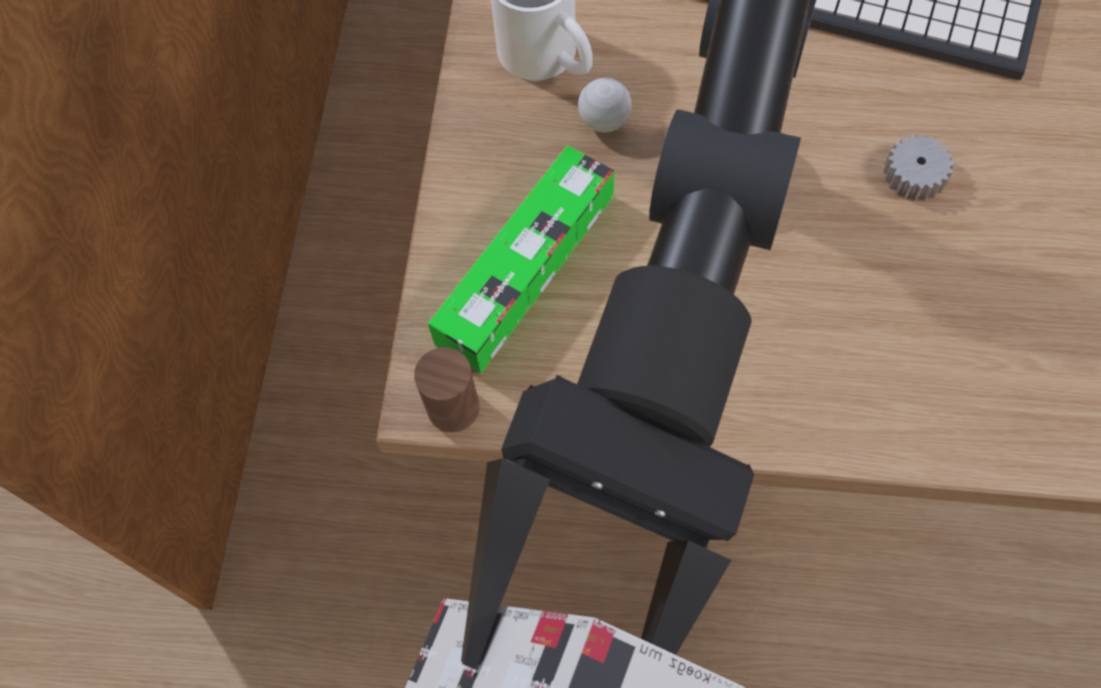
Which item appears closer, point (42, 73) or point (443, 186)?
point (443, 186)

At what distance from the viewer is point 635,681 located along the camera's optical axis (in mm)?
412

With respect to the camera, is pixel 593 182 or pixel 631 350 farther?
pixel 593 182

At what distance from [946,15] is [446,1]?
1158 millimetres

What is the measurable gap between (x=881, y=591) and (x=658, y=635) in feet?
3.468

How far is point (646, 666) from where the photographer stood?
41.5 cm

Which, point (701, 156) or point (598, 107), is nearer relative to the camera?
point (701, 156)

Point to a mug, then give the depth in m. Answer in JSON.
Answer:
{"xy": [539, 38], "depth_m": 0.896}

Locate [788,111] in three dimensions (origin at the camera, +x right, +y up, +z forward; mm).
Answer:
(195, 191, 921)

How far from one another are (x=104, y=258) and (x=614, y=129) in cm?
55.6

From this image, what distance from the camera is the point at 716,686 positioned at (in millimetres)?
424

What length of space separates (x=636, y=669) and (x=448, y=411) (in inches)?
15.20

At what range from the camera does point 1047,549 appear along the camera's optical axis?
150.1 cm

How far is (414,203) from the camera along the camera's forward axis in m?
1.762

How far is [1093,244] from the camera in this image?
2.822ft

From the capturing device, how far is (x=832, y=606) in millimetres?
1480

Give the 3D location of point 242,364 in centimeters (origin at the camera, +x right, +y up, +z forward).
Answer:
(-42.5, -2.8, 155.5)

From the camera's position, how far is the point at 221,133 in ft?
4.637

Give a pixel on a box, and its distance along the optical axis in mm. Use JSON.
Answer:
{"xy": [523, 258], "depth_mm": 830}
